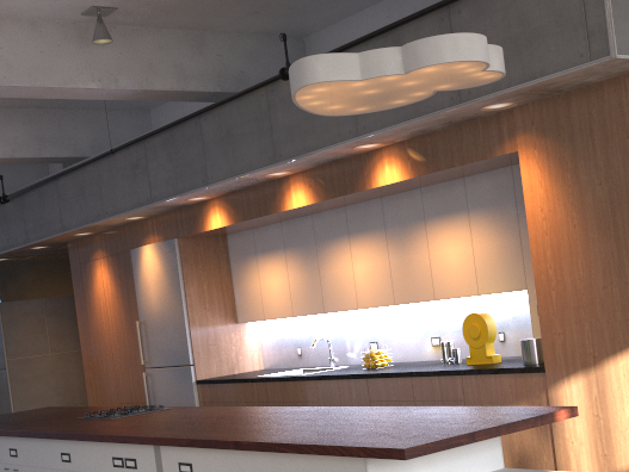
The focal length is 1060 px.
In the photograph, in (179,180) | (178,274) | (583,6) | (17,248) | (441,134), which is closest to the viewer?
(583,6)

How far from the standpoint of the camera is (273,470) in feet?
17.9

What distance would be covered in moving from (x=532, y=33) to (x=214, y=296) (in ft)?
17.4

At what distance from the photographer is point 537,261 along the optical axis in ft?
21.9

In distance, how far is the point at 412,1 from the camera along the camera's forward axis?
27.3ft

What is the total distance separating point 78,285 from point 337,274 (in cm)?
418

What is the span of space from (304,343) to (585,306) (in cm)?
416

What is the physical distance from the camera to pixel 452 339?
334 inches

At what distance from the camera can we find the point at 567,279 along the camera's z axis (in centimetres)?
649

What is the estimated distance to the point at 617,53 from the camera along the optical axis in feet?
18.3

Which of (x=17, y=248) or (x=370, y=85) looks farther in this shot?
(x=17, y=248)

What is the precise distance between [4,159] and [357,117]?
4882mm

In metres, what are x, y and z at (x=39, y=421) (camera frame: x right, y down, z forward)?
(-2.24, 1.52, 8.65)

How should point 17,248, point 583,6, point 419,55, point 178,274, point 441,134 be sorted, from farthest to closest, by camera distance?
point 17,248 → point 178,274 → point 441,134 → point 583,6 → point 419,55

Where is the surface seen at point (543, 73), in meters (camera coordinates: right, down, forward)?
(1.28, -0.91, 5.95)

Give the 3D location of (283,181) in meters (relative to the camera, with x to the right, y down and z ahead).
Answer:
(-0.26, -0.45, 8.88)

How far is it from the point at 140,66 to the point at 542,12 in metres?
3.64

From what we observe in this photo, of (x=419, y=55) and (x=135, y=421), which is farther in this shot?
(x=135, y=421)

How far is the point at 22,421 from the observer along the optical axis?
8910 mm

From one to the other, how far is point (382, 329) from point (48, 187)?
14.3ft

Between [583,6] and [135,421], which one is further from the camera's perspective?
[135,421]

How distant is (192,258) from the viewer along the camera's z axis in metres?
10.4

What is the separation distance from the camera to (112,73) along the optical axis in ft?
27.2
